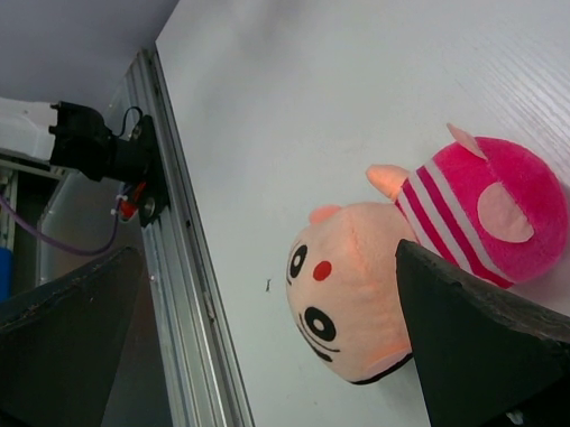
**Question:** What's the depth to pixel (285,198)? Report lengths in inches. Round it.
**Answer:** 17

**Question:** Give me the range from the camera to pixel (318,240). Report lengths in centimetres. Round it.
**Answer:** 27

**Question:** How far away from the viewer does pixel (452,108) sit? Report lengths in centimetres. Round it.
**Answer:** 32

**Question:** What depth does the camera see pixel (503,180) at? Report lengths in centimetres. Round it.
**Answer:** 22

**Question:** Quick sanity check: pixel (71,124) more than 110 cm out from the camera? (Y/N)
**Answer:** N

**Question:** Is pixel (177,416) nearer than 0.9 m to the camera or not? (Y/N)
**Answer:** Y

